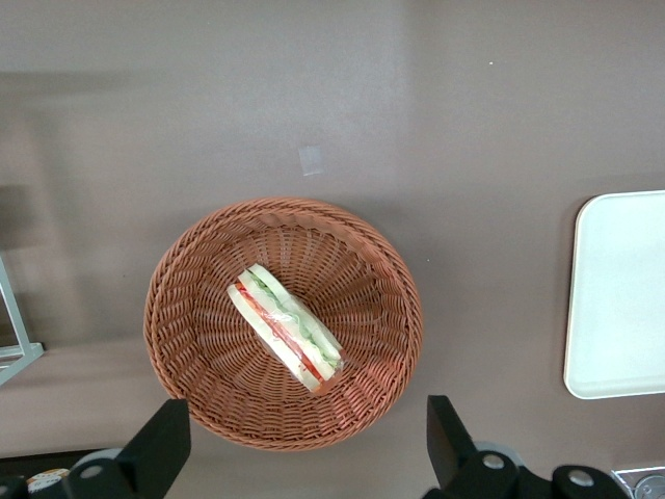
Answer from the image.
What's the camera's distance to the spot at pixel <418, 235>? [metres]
about 0.469 metres
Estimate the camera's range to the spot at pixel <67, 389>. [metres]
about 0.500 metres
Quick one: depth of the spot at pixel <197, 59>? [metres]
about 0.415 metres
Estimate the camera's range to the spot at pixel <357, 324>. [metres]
about 0.478 metres
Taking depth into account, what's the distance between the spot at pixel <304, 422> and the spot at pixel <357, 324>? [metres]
about 0.134 metres
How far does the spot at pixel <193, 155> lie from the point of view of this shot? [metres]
about 0.438 metres
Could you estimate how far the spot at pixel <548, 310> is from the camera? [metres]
about 0.498 metres
